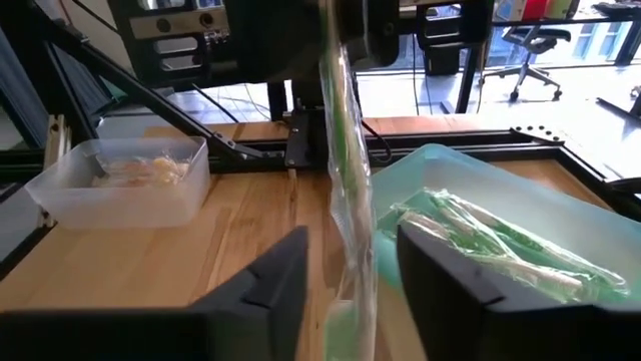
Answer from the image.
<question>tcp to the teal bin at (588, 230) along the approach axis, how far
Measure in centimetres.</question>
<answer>~19.2 cm</answer>
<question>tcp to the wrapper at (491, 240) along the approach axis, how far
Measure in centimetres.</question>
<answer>~19.9 cm</answer>
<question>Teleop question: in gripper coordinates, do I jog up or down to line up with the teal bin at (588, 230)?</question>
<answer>Down</answer>
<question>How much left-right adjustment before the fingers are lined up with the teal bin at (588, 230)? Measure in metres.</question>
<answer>Right 0.253 m</answer>
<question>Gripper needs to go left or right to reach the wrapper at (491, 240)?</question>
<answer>Right</answer>
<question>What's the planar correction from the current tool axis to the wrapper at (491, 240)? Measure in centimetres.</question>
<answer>Right 16.0 cm; down 12.1 cm</answer>
